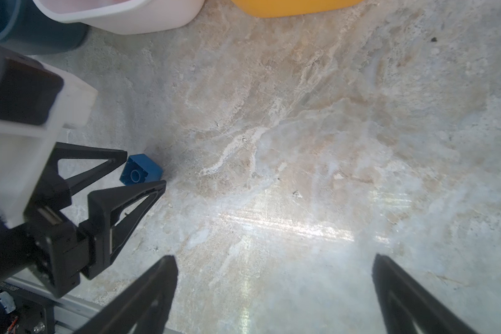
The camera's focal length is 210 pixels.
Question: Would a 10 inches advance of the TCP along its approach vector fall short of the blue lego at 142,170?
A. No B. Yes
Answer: A

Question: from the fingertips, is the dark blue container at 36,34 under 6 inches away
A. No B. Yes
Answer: A

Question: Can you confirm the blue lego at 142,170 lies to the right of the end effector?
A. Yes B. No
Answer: B

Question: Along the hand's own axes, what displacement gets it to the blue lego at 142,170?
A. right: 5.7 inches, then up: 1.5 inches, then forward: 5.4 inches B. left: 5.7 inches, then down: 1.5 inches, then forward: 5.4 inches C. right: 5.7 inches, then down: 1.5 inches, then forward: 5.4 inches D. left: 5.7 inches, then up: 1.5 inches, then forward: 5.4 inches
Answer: B

